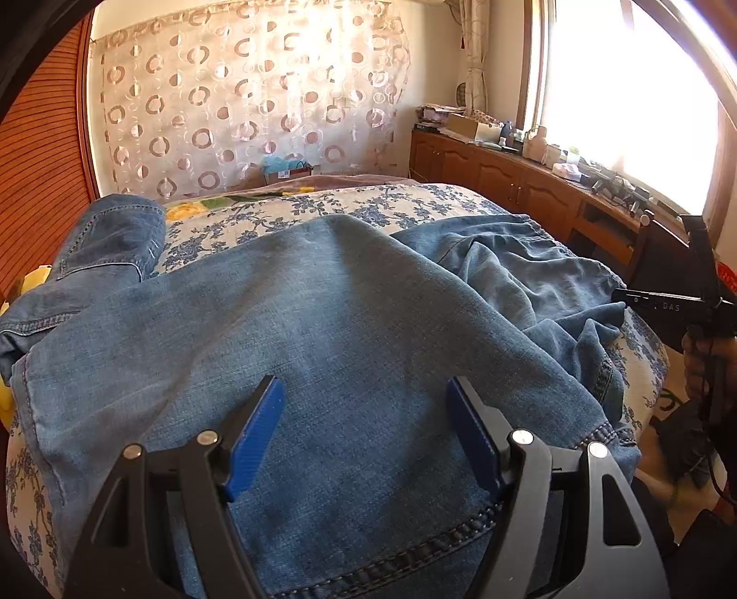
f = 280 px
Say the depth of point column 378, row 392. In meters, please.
It's about 0.119 m away.
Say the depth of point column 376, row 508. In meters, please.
It's about 0.081 m away.
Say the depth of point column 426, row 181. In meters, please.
It's about 2.004 m away.
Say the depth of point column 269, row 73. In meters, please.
It's about 1.315 m away.
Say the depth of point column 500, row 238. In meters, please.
It's about 0.287 m away.
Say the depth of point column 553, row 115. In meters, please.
It's about 1.276 m away.
